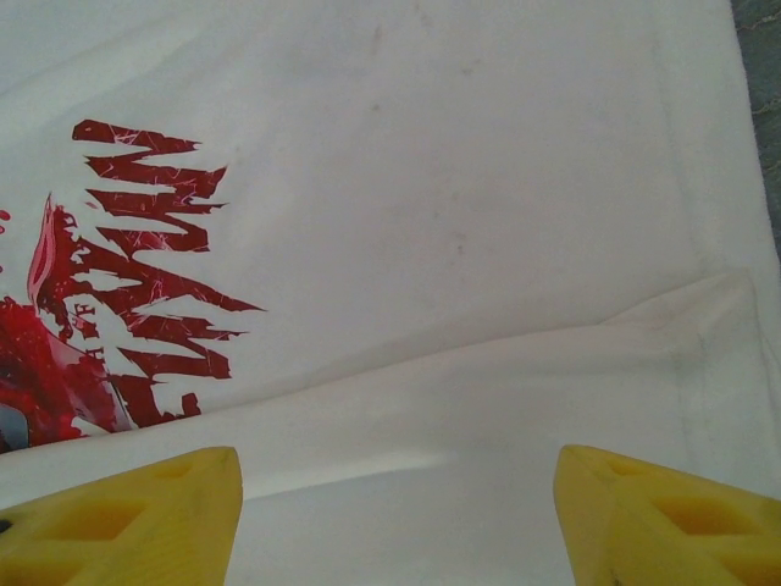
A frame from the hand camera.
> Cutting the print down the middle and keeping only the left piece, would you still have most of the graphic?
Yes
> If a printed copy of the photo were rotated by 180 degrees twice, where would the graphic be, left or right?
Left
